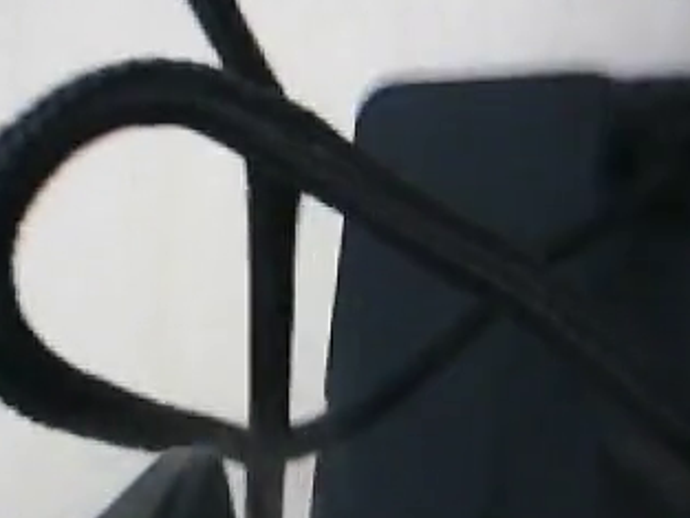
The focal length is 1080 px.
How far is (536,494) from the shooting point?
0.254 meters

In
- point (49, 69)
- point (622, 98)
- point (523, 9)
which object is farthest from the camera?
point (49, 69)

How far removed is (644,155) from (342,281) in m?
0.091

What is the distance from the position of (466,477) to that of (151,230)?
0.200m

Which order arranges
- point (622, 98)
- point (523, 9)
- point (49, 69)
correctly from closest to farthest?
1. point (622, 98)
2. point (523, 9)
3. point (49, 69)

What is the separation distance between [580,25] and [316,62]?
0.328 feet

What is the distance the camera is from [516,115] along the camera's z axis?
0.267m

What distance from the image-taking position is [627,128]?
250 millimetres

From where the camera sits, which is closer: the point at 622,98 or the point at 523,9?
the point at 622,98

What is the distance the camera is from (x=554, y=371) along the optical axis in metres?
0.255

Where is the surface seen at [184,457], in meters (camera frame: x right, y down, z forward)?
(-0.017, 0.020, 0.112)

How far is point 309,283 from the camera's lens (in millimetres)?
375

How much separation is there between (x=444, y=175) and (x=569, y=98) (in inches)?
1.53

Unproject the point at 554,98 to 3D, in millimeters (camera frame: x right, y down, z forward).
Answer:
(51, -39, 261)

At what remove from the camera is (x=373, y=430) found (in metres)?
0.285

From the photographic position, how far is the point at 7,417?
45.8cm

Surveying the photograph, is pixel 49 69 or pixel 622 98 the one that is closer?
pixel 622 98

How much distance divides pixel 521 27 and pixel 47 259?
223 mm

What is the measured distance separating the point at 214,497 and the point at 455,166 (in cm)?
16.8

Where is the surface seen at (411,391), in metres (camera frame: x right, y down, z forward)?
(0.017, 0.034, 0.273)

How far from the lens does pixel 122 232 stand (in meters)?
0.432

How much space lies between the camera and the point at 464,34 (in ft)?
1.160
